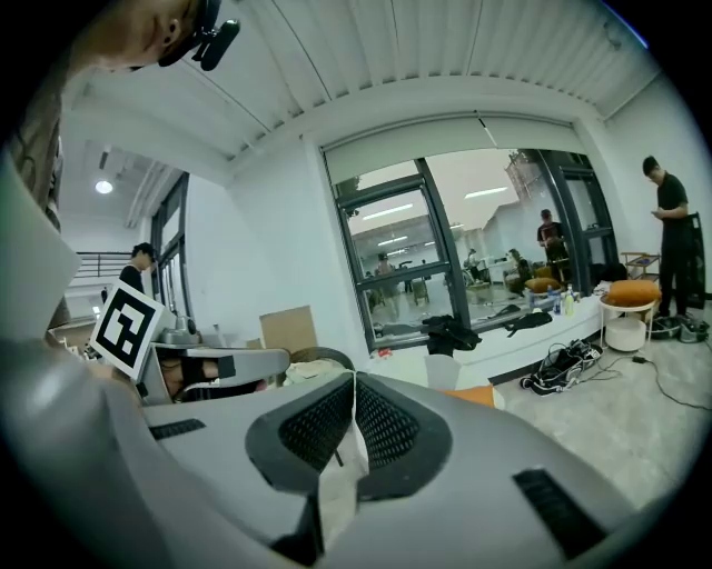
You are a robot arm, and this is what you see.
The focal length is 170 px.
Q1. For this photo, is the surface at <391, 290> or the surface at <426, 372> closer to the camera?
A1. The surface at <426, 372>

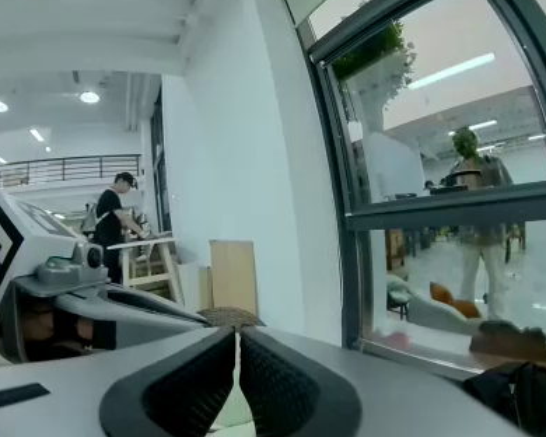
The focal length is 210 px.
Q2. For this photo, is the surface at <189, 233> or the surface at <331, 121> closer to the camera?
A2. The surface at <331, 121>

